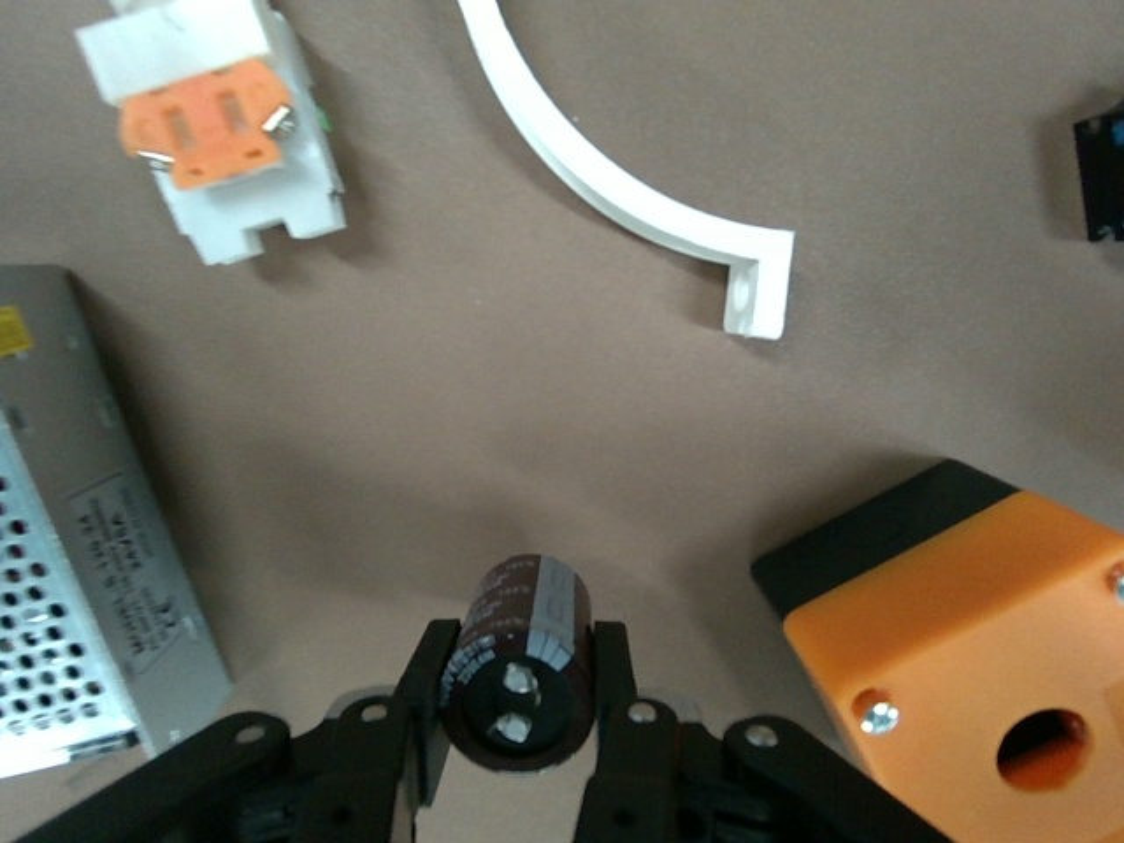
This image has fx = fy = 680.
Ignore everything else; how wide is the capacitor? A rough figure will do. -> 0.03 meters
What's the real length of the capacitor, longest dimension? A rough figure will do. -> 0.05 meters
distance from camera to the curved white plastic clamp at (759, 253)? A rough figure will do. -> 0.15 meters
please estimate depth for the capacitor
A rough figure will do. -> 0.13 meters
